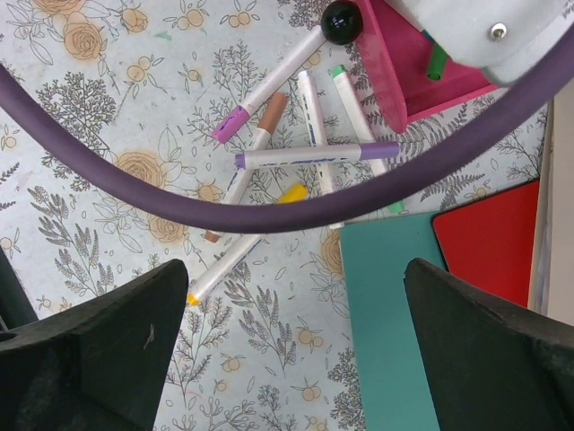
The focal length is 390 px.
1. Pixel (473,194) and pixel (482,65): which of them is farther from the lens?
pixel (473,194)
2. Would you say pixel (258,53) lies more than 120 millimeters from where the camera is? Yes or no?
yes
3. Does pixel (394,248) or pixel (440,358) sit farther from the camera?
pixel (394,248)
